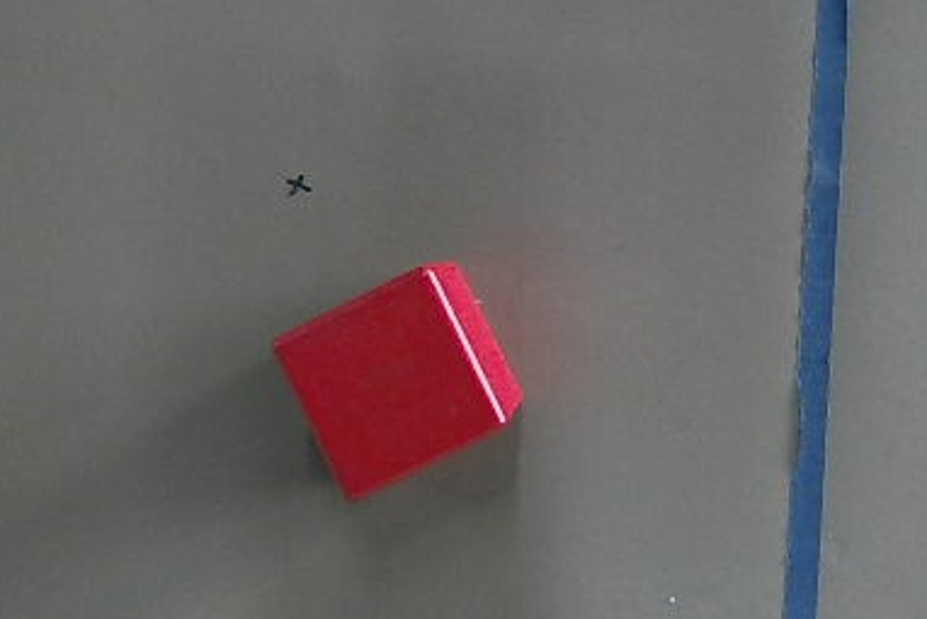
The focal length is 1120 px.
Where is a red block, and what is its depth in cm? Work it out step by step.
Location: (401, 375)
Edges: (359, 296), (440, 457)
Span in the image = √((440 − 359)² + (457 − 296)²) = 180 px
True span ≈ 4.9 cm
Distance = focal length × true span ÷ span in the image = 1120 × 4.9 ÷ 180 = 30.5 cm
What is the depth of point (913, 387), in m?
0.34
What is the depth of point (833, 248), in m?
0.35
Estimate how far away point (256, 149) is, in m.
0.35
